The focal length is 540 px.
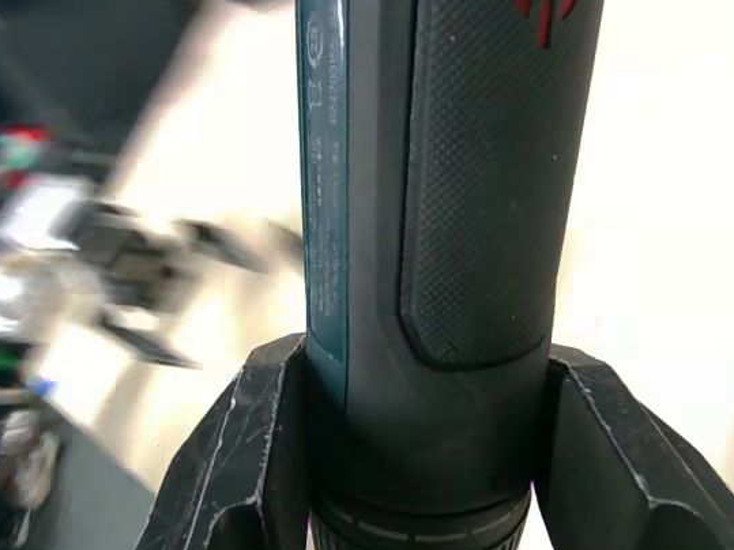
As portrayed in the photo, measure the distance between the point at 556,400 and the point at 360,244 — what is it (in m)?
0.04

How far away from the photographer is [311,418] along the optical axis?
0.255 feet

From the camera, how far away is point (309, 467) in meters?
0.08

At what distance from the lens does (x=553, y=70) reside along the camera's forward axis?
0.191 ft

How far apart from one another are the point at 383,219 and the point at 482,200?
0.037 ft

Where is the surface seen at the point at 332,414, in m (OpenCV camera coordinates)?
(-0.005, 0.019, 0.073)

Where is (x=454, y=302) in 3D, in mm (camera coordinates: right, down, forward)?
(10, 3, 64)

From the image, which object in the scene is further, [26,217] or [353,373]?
[26,217]

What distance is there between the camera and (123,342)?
368 mm

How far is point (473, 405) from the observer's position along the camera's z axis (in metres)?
0.07

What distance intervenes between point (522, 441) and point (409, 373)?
0.02 m

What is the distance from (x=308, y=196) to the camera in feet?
0.22

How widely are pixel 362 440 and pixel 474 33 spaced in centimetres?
5.1

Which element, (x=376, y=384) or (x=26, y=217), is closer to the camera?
(x=376, y=384)

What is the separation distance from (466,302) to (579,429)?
23mm

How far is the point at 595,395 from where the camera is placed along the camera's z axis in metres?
0.07

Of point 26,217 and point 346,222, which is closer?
point 346,222

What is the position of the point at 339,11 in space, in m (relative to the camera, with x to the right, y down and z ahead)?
(-0.003, -0.028, 0.058)

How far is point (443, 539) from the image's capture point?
0.247ft

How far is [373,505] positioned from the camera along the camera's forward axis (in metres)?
0.07

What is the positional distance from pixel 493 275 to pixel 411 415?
0.068 feet
